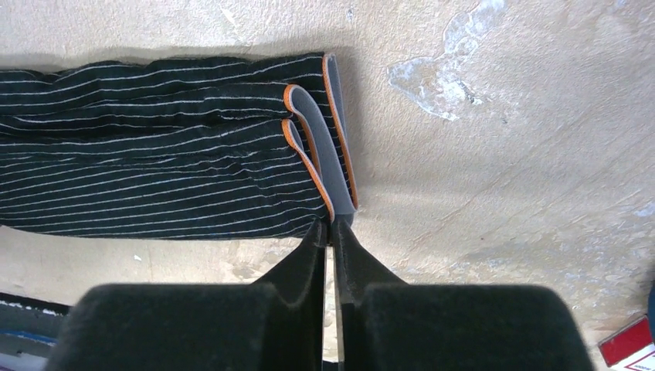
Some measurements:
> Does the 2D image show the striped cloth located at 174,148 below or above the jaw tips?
The striped cloth located at 174,148 appears above the jaw tips in the 2D image.
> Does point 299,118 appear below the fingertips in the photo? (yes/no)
No.
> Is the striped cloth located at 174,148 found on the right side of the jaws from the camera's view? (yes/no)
No
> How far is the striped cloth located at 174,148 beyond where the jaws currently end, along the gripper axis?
Around 28 millimetres to go.
